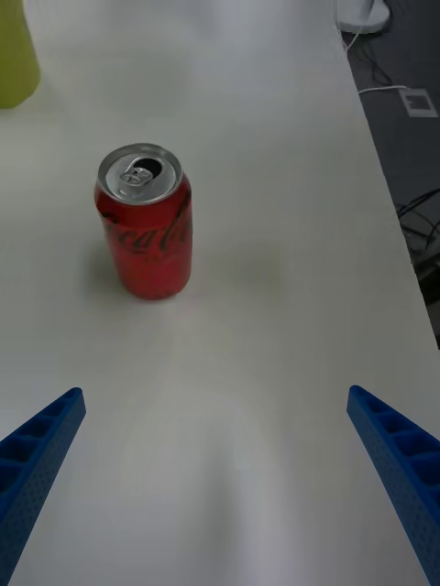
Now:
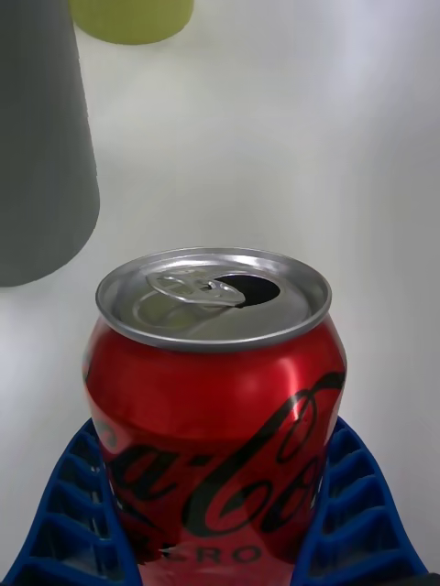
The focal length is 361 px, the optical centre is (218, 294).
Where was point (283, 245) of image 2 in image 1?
hidden
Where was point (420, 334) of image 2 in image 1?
[299, 299]
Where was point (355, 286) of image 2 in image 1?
[227, 271]
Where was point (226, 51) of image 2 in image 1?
[76, 102]
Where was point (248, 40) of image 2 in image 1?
[96, 89]
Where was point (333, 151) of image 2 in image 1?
[187, 160]
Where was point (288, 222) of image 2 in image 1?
hidden
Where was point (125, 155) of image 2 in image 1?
out of view
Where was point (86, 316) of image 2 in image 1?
out of view
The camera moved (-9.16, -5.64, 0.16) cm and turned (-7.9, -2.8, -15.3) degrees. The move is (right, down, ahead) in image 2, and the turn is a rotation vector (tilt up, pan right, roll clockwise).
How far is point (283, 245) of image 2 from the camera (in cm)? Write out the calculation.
Match in image 1: hidden, so can't triangulate
Estimated depth ≈ 34.4 cm
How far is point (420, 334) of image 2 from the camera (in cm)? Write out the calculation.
Match in image 1: (299, 299)
Lens distortion: small
Corrected for the turn = (299, 299) rotated by (7.9, 2.8, 15.3) degrees = (320, 273)
Parallax in x = 320 - 420 = -100 px
Pixels from centre = 320 - 218 = 102 px
Depth = (focal length * move right - pixels from centre * move ahead) / parallax = (361 * (-9.16) - 102 * 0.16) / (-100) = (-3306.76 - 16.32) / (-100) = -3323.08 / (-100) = 33.2 cm
